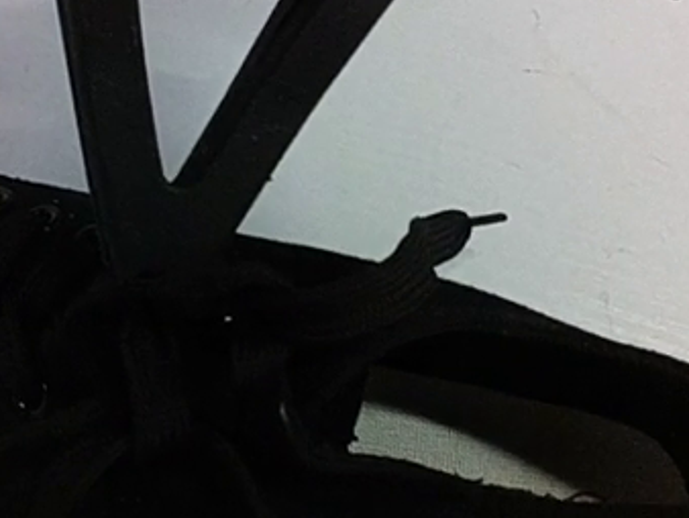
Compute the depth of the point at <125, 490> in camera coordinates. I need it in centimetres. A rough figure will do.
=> approximately 12 centimetres
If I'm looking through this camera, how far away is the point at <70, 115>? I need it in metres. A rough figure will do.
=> approximately 0.22 metres
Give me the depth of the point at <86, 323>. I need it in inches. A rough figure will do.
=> approximately 5 inches
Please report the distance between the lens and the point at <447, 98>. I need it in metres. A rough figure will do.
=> approximately 0.23 metres
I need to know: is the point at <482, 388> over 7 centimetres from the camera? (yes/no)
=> yes
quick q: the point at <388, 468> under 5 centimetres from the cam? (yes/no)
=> no
